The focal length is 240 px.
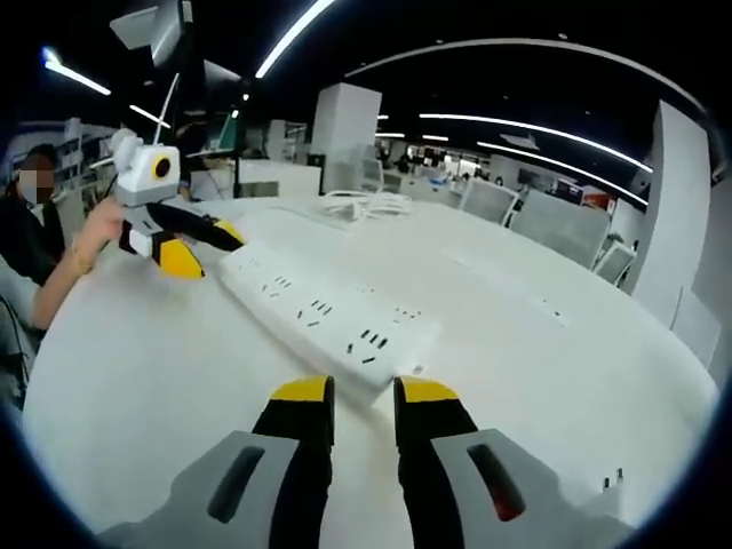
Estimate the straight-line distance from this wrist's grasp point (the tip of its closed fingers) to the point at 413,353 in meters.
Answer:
0.02

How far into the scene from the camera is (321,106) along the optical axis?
165.99 inches

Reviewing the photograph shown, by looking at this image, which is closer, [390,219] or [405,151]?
[390,219]

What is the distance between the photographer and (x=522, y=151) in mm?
3548

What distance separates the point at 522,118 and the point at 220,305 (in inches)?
188.02

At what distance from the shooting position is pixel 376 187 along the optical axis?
124.90 inches

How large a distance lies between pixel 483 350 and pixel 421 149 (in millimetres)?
5151

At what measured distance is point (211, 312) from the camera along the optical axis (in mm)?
182

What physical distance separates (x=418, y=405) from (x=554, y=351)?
0.22 meters

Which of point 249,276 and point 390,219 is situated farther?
point 390,219

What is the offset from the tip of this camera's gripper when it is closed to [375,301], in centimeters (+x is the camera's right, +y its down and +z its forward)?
(-0.2, -3.6, 4.9)

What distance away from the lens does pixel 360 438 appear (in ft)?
0.37

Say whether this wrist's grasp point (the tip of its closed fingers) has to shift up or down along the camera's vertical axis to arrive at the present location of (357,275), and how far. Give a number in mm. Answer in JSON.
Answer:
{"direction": "up", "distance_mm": 54}

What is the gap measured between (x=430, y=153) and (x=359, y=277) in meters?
4.97

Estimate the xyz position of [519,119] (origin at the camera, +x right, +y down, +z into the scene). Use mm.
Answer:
(2724, -2697, 2943)

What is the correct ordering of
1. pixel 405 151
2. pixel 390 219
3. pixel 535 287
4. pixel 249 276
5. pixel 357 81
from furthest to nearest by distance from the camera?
1. pixel 405 151
2. pixel 357 81
3. pixel 390 219
4. pixel 535 287
5. pixel 249 276

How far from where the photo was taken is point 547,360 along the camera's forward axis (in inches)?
7.15

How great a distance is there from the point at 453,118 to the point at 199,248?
5085 millimetres

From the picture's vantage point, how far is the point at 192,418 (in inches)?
3.82

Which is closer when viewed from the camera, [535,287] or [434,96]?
[535,287]

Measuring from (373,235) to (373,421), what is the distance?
13.76 inches

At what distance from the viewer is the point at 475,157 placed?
166.74 inches

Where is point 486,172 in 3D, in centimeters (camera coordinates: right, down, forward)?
(249.9, -207.2, 418.0)

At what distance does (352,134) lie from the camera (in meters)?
4.22

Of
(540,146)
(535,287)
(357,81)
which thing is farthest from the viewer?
(357,81)

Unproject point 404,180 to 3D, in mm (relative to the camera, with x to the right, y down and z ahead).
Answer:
(509, -1171, 2848)

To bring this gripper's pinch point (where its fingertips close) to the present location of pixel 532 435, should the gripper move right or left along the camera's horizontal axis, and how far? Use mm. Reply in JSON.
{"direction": "right", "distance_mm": 107}
